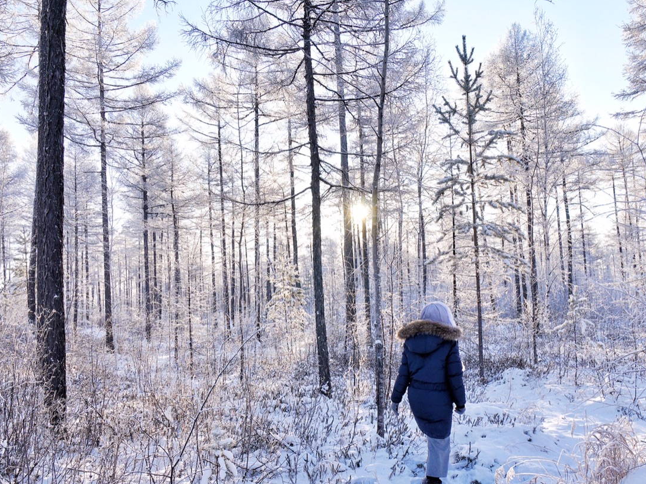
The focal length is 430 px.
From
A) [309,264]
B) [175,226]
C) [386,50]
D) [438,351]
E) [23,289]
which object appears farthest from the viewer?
[309,264]

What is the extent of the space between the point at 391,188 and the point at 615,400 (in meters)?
6.01

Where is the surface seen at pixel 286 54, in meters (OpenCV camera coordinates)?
(-0.76, -3.89, 9.52)

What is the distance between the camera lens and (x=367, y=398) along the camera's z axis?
25.0ft

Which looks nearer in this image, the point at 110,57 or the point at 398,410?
the point at 398,410

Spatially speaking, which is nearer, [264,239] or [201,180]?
[201,180]

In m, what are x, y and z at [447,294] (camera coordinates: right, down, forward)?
(6.05, 2.64, 20.56)

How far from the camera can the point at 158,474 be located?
3251 mm

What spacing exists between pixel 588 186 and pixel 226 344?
11585mm

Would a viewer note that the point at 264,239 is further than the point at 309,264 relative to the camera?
No

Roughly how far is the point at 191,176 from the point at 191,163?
1.75m

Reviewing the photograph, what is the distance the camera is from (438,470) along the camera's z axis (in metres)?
4.03

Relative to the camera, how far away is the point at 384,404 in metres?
6.10

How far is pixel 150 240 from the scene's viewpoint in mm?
23162

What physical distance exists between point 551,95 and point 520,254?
6227 mm

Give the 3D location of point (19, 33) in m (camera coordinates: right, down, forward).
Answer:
(-4.13, -2.79, 6.22)

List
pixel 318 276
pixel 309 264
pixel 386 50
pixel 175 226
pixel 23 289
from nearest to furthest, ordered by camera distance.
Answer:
pixel 386 50 → pixel 318 276 → pixel 23 289 → pixel 175 226 → pixel 309 264

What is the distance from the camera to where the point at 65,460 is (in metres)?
4.01

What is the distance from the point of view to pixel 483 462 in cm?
467

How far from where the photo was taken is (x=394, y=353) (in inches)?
351

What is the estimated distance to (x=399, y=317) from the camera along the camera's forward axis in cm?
1236

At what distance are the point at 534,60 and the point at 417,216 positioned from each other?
33.7 ft

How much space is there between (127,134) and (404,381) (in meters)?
15.1
